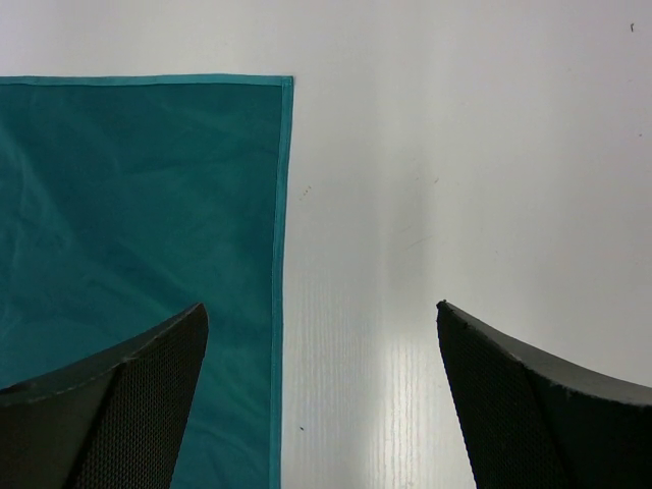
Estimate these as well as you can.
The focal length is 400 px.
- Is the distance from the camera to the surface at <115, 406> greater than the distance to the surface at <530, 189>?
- No.
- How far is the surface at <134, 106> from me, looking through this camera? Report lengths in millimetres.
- I'd say 346 mm.
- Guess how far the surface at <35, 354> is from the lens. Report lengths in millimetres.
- About 340 mm.
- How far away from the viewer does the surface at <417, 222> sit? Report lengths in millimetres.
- Looks like 315 mm.
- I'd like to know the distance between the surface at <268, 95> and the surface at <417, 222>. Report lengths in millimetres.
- Just about 163 mm.
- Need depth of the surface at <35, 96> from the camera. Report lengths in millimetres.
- The depth is 358 mm.
